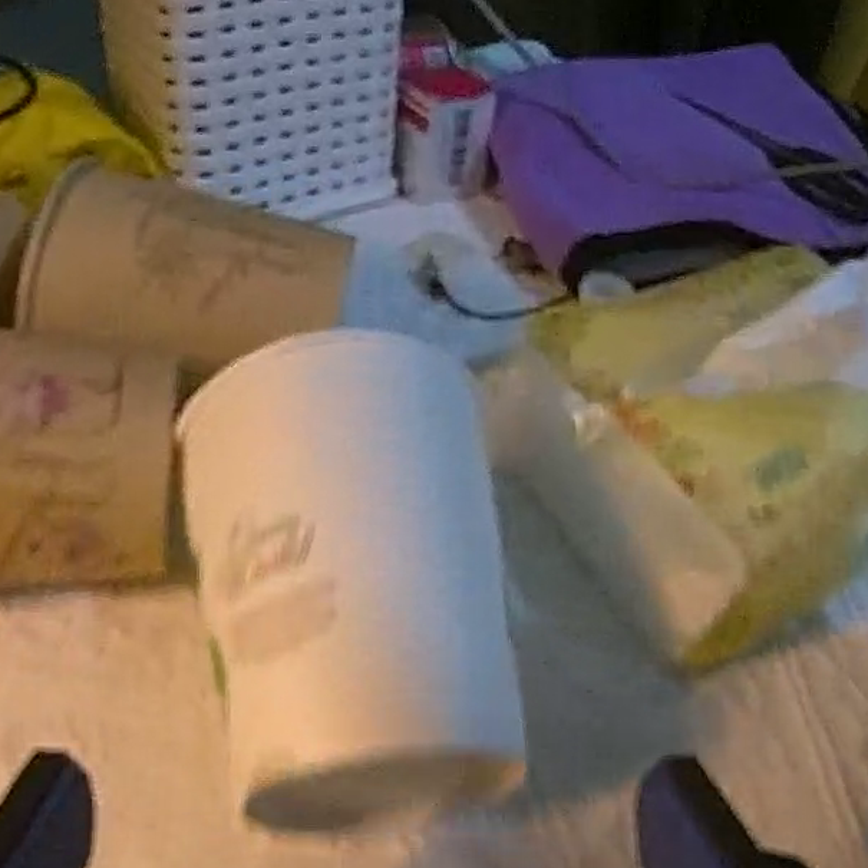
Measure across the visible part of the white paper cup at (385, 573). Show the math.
Real size ≈ 5.6 cm
Edge pixels: (201, 602), (501, 556)
Size in the image = √((501 - 201)² + (602 - 556)²) = 304 px
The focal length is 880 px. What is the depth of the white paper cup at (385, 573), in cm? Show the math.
Depth = focal length × real size / size in the image = 880 × 5.6 / 304 = 16.2 cm
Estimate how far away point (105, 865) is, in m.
0.17
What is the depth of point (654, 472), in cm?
18.6
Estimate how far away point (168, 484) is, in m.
0.19
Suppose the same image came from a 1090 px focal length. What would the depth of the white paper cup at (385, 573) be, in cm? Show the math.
Depth = focal length × real size / size in the image = 1090 × 5.6 / 304 = 20.1 cm
